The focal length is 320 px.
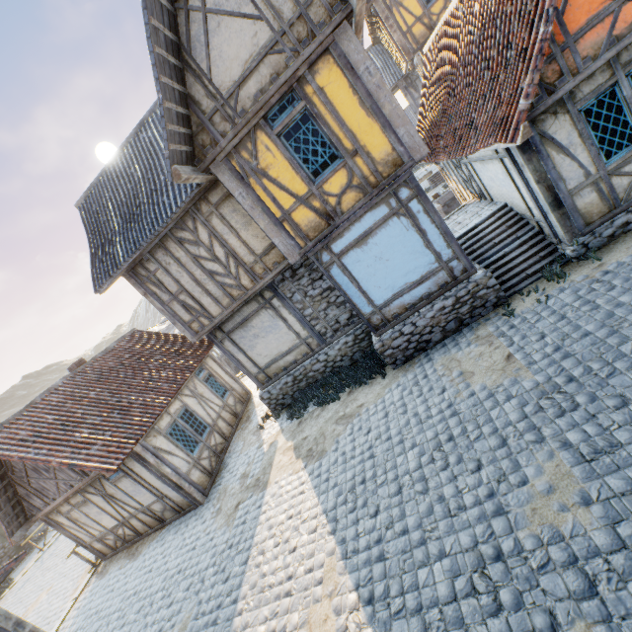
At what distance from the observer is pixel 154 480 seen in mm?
10055

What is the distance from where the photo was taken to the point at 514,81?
5.67 m

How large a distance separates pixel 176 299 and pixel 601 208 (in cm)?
1112

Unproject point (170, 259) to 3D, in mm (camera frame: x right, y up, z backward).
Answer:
(-4314, 1682, -9359)

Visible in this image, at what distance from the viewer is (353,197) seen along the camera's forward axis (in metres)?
7.45

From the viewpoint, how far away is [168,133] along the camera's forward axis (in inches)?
245

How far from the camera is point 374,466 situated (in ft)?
21.7

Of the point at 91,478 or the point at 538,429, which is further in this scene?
the point at 91,478

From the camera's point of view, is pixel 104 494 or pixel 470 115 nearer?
pixel 470 115

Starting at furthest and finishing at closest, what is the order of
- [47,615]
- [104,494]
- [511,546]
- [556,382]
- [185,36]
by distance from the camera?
[47,615] → [104,494] → [185,36] → [556,382] → [511,546]

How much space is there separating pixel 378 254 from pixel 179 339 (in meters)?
11.5

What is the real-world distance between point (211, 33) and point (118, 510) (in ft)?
45.7

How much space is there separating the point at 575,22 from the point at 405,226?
4216 millimetres

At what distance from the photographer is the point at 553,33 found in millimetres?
5391

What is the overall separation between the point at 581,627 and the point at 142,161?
12.8m

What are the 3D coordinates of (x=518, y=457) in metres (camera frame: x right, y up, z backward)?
(3.08, -2.15, -4.80)

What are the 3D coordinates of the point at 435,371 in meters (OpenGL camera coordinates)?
(2.88, -1.34, -7.58)

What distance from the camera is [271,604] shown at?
18.9ft

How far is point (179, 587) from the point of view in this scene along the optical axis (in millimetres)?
7902

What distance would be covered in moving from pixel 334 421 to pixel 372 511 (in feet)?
10.4

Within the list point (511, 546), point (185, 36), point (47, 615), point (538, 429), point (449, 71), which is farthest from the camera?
point (47, 615)

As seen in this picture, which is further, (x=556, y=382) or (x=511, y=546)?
(x=556, y=382)

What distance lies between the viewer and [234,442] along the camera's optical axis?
1238 cm
